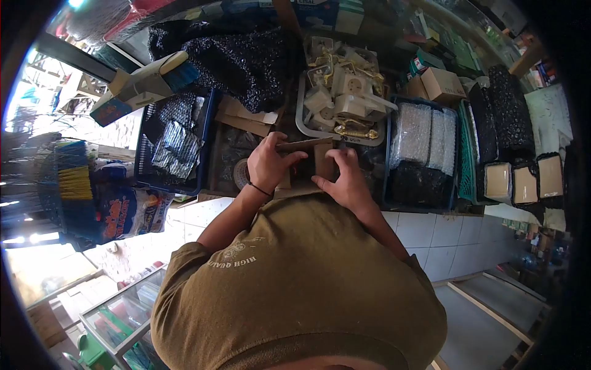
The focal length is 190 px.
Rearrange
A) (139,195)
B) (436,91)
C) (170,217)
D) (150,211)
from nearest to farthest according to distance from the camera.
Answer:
1. (436,91)
2. (139,195)
3. (150,211)
4. (170,217)

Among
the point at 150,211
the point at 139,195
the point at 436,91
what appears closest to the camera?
the point at 436,91

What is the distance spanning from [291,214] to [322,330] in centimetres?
21.4

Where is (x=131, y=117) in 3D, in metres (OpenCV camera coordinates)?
(-1.769, -0.802, 1.464)

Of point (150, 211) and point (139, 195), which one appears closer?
point (139, 195)

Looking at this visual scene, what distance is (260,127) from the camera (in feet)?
1.58

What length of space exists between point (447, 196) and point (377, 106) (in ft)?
1.02

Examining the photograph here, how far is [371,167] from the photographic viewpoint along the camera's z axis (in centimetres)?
51.0

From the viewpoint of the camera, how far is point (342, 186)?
33.5 cm

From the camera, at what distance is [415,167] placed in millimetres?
389

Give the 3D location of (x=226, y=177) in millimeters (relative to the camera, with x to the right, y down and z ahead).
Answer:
(-178, -32, 526)

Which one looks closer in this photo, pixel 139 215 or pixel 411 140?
pixel 411 140

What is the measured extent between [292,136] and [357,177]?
25.3 cm

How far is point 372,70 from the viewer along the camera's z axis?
428mm

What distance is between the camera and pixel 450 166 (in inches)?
13.95

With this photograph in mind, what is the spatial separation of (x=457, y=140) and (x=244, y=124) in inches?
23.27

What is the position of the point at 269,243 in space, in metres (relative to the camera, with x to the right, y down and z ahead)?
(-0.022, 0.065, 0.219)

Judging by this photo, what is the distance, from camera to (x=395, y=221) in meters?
1.26

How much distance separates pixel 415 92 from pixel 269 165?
443 millimetres

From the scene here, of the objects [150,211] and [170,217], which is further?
[170,217]

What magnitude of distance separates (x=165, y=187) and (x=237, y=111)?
0.993 ft

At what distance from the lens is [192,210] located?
4.247 feet

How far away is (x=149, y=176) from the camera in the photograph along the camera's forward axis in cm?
51.8
